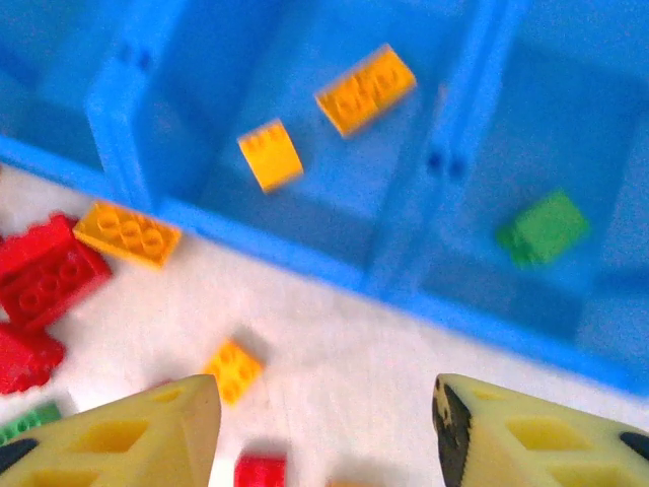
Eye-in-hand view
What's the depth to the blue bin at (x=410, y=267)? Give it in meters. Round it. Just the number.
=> 0.19
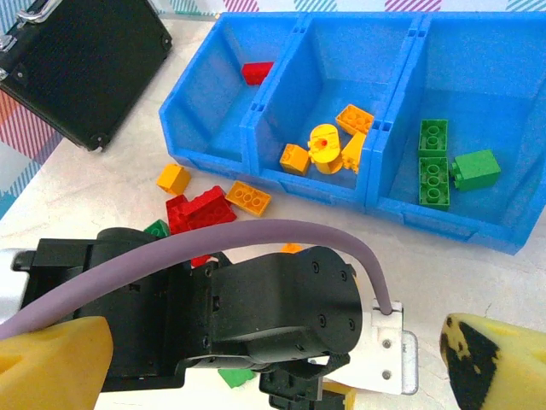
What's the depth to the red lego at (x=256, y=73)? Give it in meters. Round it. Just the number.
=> 0.57
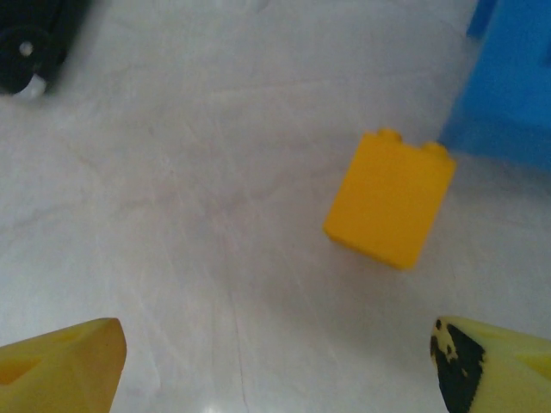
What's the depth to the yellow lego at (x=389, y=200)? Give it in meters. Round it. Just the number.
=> 0.11
